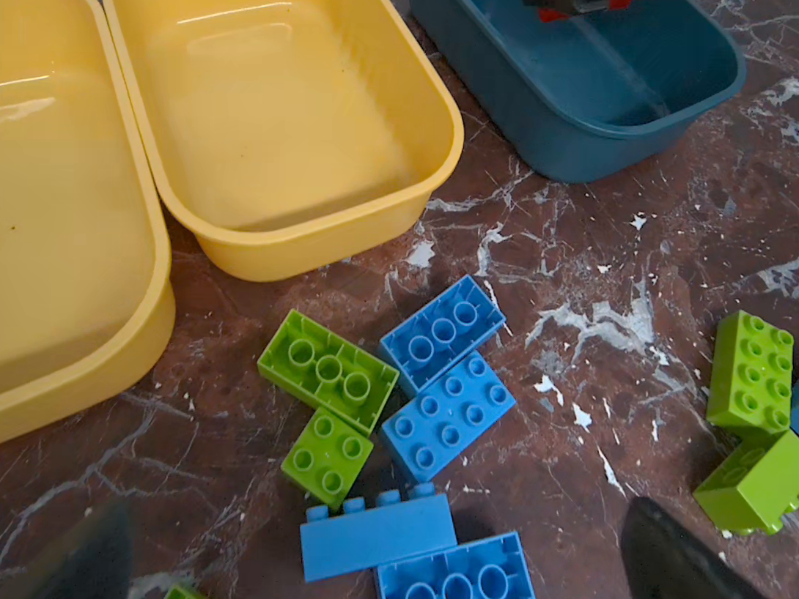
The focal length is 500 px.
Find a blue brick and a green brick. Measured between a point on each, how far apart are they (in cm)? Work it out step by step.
Blue brick: at (454, 597), depth ≈ 20.9 cm
Green brick: at (313, 362), depth ≈ 24.7 cm
Gap in the image plane ≈ 10.7 cm
Depth gap = 24.7 - 20.9 = 3.8 cm
Distance = √(gap in the image plane² + depth gap²) = √(10.7² + 3.8²) = 11.4 cm
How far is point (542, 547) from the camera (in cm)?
23.8
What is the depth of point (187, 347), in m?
0.26
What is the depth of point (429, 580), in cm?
21.0
